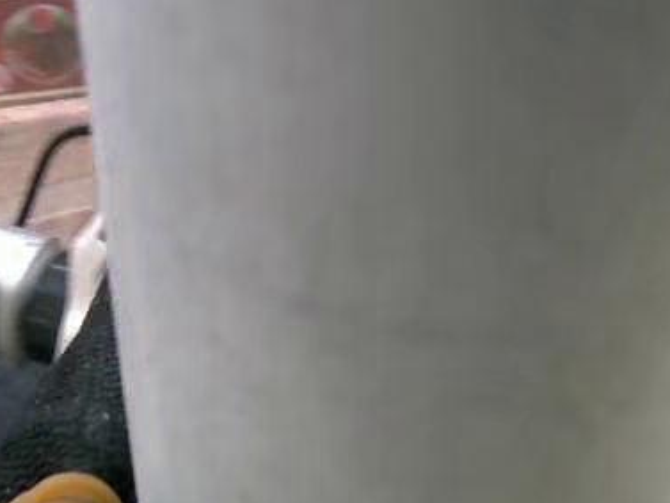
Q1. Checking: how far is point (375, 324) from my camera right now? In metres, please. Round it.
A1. ~0.05 metres

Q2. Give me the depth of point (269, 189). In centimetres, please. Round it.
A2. ~5 centimetres

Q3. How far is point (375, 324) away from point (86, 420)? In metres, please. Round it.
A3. ~0.03 metres

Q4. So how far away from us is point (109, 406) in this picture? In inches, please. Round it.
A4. ~3 inches

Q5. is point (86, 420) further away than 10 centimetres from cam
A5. Nope

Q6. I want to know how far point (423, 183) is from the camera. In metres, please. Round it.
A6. ~0.05 metres

